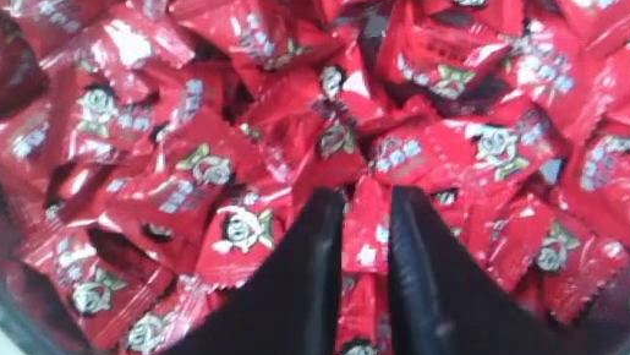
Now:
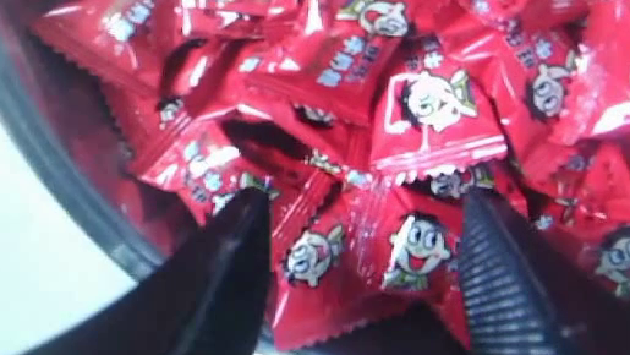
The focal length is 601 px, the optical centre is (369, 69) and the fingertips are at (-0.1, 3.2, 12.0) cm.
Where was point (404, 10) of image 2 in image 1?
[229, 163]
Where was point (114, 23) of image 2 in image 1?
[17, 143]
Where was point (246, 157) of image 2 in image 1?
[103, 256]
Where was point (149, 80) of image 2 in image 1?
[40, 185]
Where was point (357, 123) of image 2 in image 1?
[190, 239]
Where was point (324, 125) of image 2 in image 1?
[165, 238]
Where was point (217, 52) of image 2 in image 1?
[94, 171]
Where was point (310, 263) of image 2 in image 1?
[145, 338]
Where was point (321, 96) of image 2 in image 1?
[162, 218]
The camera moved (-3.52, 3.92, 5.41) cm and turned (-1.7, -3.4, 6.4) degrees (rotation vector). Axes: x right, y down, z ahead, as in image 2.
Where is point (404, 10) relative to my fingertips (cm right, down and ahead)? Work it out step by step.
In image 1: (229, 163)
Lens distortion: small
Corrected for the turn = (229, 163) rotated by (1.7, 3.4, -6.4) degrees = (277, 157)
Parallax in y = 157 − 10 = 147 px
Pixels from centre = 157 − 69 = 88 px
Depth = (focal length × move down − pixels from centre × move ahead) ÷ parallax = (601 × 3.92 − 88 × 5.41) ÷ 147 = (2355.92 − 476.08) ÷ 147 = 1879.84 ÷ 147 = 12.8 cm
Right of the camera = (x − centre x) × depth ÷ focal length = (404 − 369) × 12.8 ÷ 601 = 0.7 cm
Down from the camera = (y − centre y) × depth ÷ focal length = (10 − 69) × 12.8 ÷ 601 = -1.3 cm
Offset = (right, down, depth) − fingertips = (0.7, -1.3, 12.8) − (-0.1, 3.2, 12.0) = (0.8, -4.5, 0.8) cm
Between the fingers? no
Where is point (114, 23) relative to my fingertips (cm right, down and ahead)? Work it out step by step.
In image 1: (17, 143)
Lens distortion: small
Corrected for the turn = (17, 143) rotated by (1.7, 3.4, -6.4) degrees = (74, 158)
Parallax in y = 158 − 23 = 135 px
Pixels from centre = 158 − 69 = 89 px
Depth = (focal length × move down − pixels from centre × move ahead) ÷ parallax = (601 × 3.92 − 89 × 5.41) ÷ 135 = (2355.92 − 481.49) ÷ 135 = 1874.43 ÷ 135 = 13.9 cm
Right of the camera = (x − centre x) × depth ÷ focal length = (114 − 369) × 13.9 ÷ 601 = -5.9 cm
Down from the camera = (y − centre y) × depth ÷ focal length = (23 − 69) × 13.9 ÷ 601 = -1.1 cm
Offset = (right, down, depth) − fingertips = (-5.9, -1.1, 13.9) − (-0.1, 3.2, 12.0) = (-5.8, -4.3, 1.9) cm
Between the fingers? no
